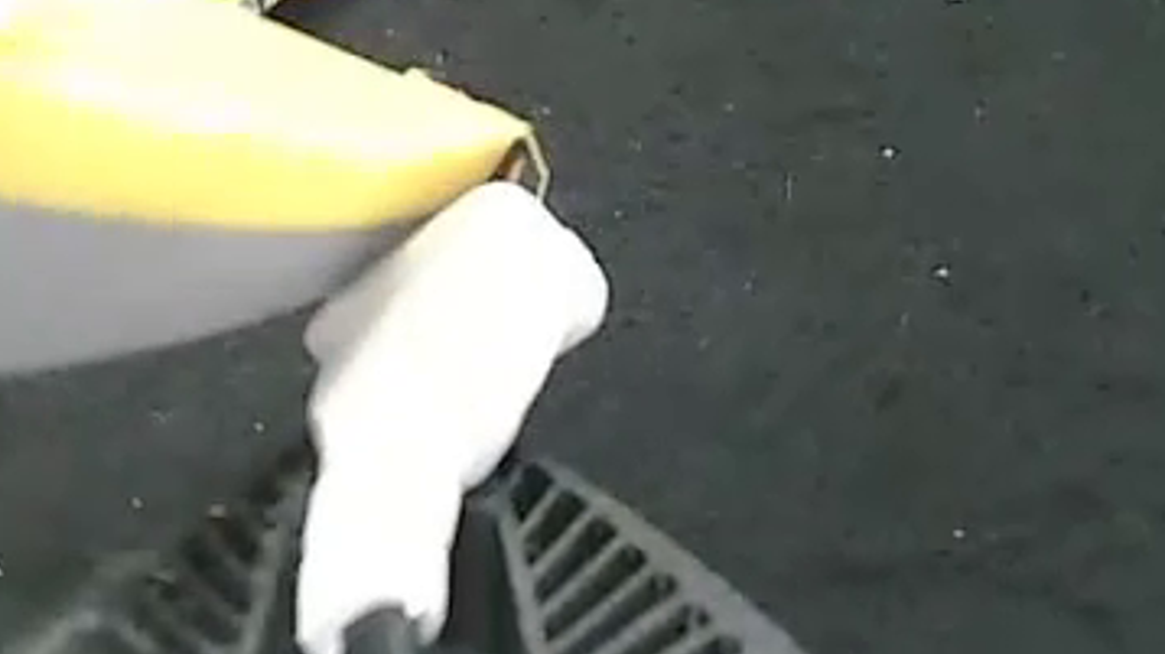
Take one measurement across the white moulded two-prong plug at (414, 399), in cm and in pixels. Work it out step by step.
Real span ≈ 3.9 cm
Opposite edges: (296, 622), (524, 194)
Apparent span = √((524 − 296)² + (622 − 194)²) = 485 px
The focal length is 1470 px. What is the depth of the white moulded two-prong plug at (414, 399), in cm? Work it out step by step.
Depth = focal length × real span ÷ apparent span = 1470 × 3.9 ÷ 485 = 11.8 cm
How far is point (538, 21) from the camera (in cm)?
26.1
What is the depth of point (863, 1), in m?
0.28
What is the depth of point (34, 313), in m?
0.09
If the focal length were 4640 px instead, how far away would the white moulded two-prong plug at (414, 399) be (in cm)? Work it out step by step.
Depth = focal length × real span ÷ apparent span = 4640 × 3.9 ÷ 485 = 37.3 cm
